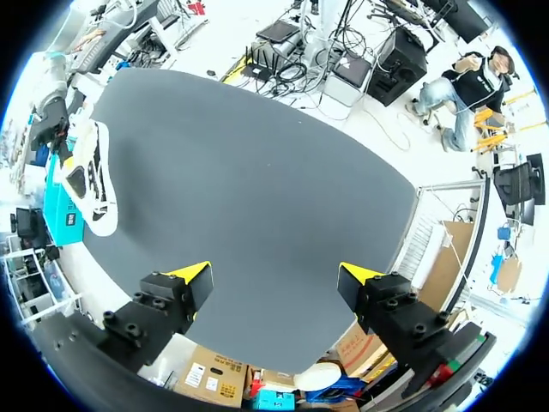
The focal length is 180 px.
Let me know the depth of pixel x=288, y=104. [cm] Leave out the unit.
104.0

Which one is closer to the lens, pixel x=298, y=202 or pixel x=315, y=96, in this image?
pixel x=298, y=202

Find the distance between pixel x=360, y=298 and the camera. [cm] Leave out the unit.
7.7

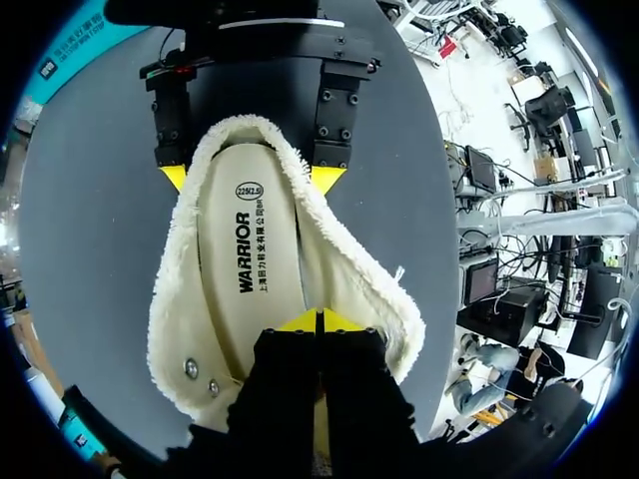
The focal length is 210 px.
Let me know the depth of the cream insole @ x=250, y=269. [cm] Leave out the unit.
12.1

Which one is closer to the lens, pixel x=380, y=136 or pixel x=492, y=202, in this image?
pixel x=380, y=136

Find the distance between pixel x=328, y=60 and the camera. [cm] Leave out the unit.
7.3

